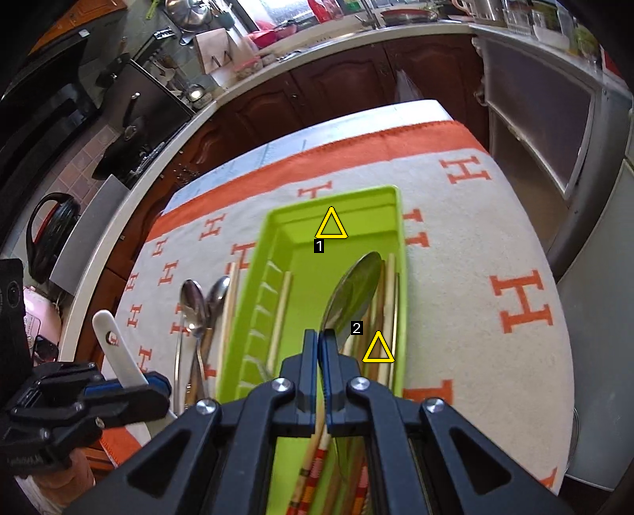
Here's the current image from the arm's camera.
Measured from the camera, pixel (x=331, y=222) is 208 millimetres away.
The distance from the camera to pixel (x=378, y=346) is 155 millimetres.
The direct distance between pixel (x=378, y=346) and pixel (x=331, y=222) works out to 112 millimetres.
